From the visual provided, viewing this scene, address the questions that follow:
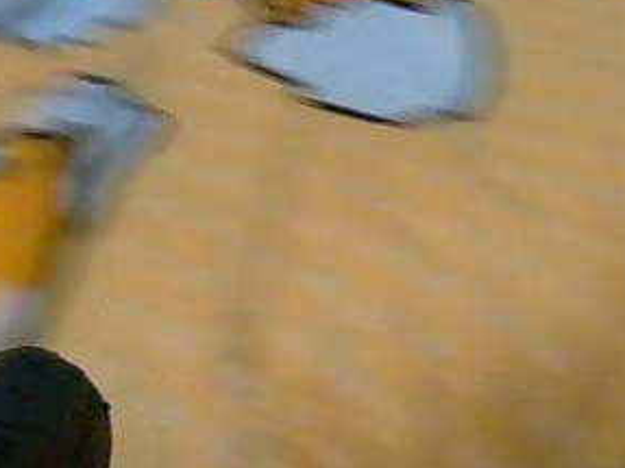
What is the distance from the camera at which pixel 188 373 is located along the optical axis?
0.295 meters

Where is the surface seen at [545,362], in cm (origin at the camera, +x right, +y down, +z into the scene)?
(8.3, 4.6, 31.1)

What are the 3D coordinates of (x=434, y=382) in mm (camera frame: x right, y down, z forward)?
(42, 51, 300)

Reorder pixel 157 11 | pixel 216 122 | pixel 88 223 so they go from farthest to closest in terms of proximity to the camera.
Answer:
pixel 157 11, pixel 216 122, pixel 88 223

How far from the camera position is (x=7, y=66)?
1.392ft

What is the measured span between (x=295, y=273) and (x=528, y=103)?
152 mm

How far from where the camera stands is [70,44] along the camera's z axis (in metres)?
0.441

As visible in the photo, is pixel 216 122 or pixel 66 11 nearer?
pixel 216 122

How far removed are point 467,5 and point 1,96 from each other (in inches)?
9.34

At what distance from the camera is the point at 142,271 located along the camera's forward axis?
0.320 m

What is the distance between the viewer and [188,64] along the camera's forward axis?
1.396 ft

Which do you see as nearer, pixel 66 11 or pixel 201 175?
pixel 201 175

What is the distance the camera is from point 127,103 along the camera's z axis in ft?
1.299

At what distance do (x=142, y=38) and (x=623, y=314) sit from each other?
26.4 cm

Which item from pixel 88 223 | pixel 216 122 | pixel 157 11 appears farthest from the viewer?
pixel 157 11

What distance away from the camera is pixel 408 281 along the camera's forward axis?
32.1cm

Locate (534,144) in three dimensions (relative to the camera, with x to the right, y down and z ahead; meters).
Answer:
(0.095, -0.037, 0.381)

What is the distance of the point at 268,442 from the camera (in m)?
0.287

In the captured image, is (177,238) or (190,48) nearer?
(177,238)

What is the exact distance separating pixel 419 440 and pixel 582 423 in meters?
0.062

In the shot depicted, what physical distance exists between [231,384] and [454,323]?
81 millimetres

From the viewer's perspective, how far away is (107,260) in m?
0.323

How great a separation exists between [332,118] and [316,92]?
22mm
